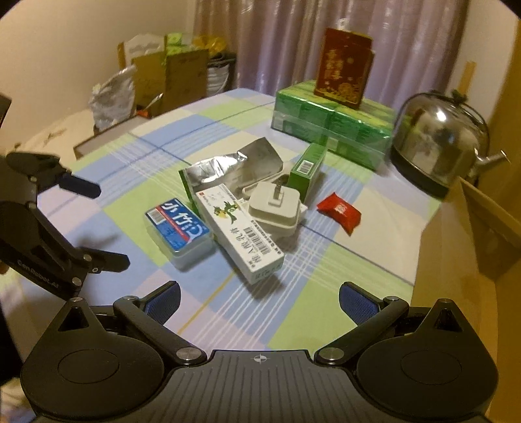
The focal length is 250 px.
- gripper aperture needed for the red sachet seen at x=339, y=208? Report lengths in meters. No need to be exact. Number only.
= 0.03
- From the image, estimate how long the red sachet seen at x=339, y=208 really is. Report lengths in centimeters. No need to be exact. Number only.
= 7
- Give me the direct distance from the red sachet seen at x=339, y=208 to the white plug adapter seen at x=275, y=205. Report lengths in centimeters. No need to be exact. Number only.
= 12
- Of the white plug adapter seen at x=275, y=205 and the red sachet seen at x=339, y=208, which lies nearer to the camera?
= white plug adapter
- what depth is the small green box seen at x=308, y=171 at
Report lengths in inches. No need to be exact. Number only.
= 13
